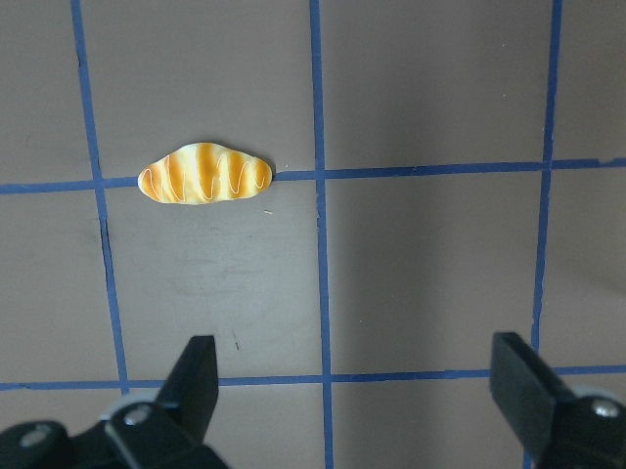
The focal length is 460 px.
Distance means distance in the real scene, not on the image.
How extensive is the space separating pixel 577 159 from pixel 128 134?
0.47m

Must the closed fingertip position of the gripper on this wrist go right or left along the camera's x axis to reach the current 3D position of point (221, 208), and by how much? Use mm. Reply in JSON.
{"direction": "left", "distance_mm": 120}

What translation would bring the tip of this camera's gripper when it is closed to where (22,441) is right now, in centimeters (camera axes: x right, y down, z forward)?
(-7.0, 0.2, -7.0)

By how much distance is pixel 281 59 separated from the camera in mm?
466

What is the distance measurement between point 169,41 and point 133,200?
0.561 ft

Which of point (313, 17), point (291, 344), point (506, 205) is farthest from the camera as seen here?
point (291, 344)

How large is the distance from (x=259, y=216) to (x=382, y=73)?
198 mm

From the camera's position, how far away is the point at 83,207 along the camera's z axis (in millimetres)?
501

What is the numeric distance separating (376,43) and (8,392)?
58.6cm

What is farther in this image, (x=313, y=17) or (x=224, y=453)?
(x=224, y=453)

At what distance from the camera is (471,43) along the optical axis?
460 mm

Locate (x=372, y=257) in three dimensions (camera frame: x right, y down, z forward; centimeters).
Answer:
(5.7, 2.7, 50.9)

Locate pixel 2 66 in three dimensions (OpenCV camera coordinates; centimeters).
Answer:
(-33.0, -17.2, 47.1)

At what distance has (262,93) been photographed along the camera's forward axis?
18.65 inches

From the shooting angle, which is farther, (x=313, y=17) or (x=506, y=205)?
(x=506, y=205)

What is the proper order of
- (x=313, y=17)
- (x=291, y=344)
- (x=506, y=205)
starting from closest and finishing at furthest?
(x=313, y=17)
(x=506, y=205)
(x=291, y=344)

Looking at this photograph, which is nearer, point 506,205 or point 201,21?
point 201,21

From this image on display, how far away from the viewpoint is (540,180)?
488mm

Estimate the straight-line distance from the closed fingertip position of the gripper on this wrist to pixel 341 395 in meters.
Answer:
0.41

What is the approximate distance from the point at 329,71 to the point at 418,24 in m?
0.10

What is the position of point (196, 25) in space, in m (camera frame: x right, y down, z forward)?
(-0.126, -0.209, 0.461)

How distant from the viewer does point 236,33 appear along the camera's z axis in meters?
0.46

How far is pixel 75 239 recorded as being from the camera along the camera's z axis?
50.9 cm

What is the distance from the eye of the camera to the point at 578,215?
0.49 m

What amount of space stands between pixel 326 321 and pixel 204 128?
252mm

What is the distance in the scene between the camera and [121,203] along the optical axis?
0.50 m

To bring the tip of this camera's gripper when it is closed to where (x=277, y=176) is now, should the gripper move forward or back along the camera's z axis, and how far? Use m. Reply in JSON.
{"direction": "forward", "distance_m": 0.332}
